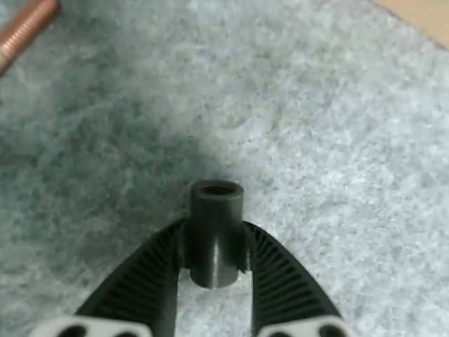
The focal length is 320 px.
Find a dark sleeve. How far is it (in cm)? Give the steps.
Position in the image: (217, 210)
Endpoints: (216, 180), (216, 287)
Apparent span = 287 - 180 = 107 px
Actual span ≈ 3.7 cm
Distance = focal length · actual span / apparent span = 320 · 3.7 / 107 = 11.1 cm
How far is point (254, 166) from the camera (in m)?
0.13
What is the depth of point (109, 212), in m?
0.12
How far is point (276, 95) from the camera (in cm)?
13.9
